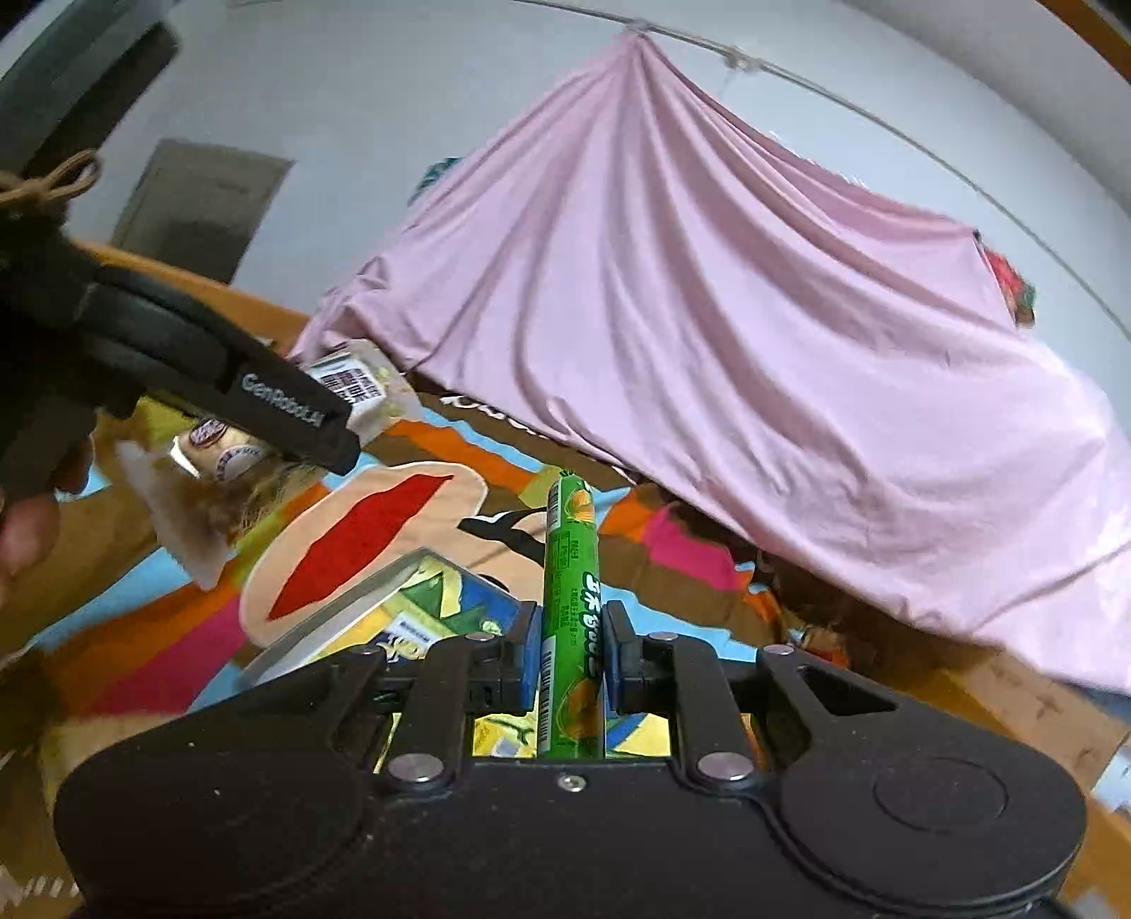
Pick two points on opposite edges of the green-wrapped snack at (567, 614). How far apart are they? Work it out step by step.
Actual span ≈ 1.4 cm
Edge pixels: (543, 614), (600, 616)
Span in the image = √((600 - 543)² + (616 - 614)²) = 57 px
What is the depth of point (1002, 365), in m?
0.56
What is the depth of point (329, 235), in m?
1.13
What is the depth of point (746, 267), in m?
0.76
